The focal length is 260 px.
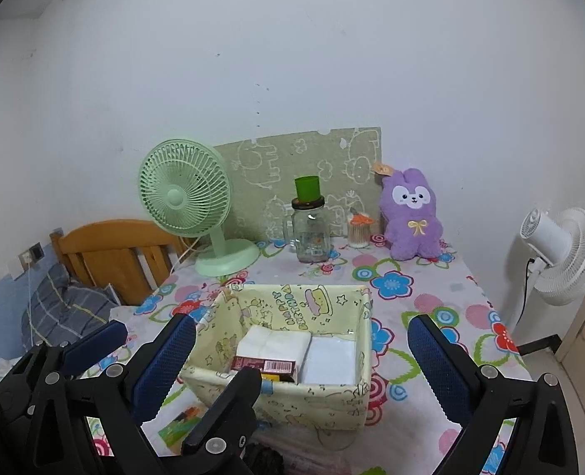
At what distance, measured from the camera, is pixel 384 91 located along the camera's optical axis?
515mm

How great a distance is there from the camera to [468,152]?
529 mm

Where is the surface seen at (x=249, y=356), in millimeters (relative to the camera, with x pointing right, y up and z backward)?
(-55, -150, -298)

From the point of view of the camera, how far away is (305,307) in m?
0.33

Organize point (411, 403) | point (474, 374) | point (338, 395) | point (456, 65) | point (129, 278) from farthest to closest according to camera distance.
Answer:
point (129, 278) > point (456, 65) > point (411, 403) > point (338, 395) > point (474, 374)

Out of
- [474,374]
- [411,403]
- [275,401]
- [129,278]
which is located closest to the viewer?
[474,374]

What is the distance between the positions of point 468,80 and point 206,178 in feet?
2.21

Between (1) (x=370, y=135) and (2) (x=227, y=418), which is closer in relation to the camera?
(2) (x=227, y=418)

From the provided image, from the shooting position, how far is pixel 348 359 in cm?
30.4

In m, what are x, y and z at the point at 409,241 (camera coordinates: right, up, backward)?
(0.247, -0.008, -0.504)

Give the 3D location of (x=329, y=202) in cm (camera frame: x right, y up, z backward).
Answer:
(9.5, 9.2, -65.9)

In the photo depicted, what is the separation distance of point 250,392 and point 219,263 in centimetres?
52.0

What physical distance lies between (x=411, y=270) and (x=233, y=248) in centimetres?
43.0

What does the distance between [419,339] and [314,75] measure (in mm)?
615

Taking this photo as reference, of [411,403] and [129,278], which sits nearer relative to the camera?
[411,403]

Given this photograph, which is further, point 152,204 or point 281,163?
point 281,163

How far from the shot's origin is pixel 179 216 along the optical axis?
483mm

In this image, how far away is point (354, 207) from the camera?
651 mm

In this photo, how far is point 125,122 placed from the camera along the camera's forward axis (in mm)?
639

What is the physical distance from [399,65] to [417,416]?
2.247ft

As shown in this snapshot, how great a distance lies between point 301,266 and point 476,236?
52.3 centimetres

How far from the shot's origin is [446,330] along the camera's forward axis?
319 millimetres

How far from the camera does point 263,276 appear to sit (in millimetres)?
548
